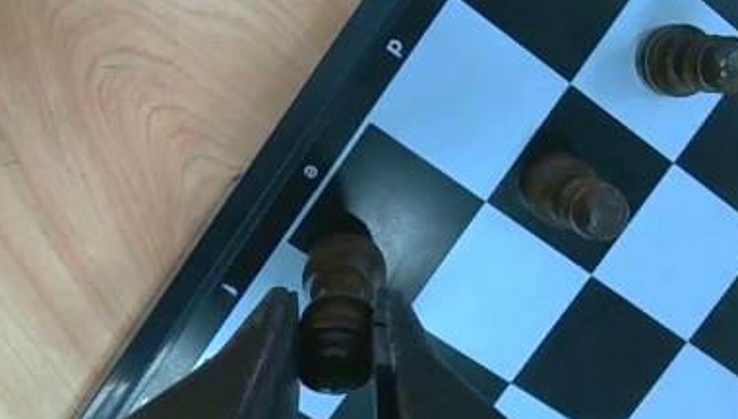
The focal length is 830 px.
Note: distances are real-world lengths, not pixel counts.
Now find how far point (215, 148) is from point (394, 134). 42 millimetres
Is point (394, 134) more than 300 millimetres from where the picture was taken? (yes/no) no
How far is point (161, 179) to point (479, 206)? 72 millimetres
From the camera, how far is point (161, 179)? 191 millimetres
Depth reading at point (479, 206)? 185 millimetres
